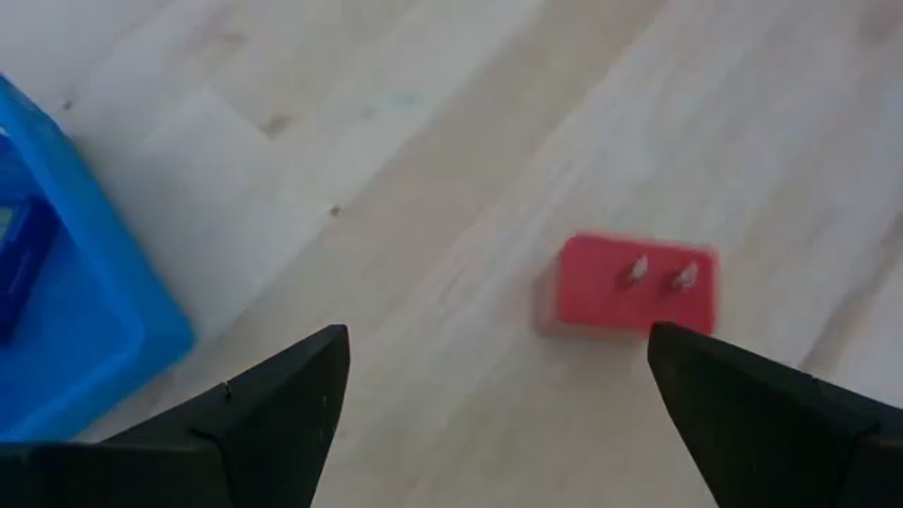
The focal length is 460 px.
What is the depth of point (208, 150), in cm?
20.5
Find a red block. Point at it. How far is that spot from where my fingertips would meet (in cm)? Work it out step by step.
Where the fingertips would meet: pixel (497, 339), depth ≈ 11.0 cm
Red block: pixel (631, 287), depth ≈ 12.9 cm
Ahead = object depth − fingertip depth = 12.9 − 11.0 = 1.9 cm
Right of the fingertips ≈ 4.0 cm
Down from the fingertips ≈ -1.1 cm
Straight-line distance = √(ahead² + right² + down²) = √(1.9² + 4.0² + (-1.1)²) = 4.6 cm
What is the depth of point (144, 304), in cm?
15.8
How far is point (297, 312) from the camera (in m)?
0.188
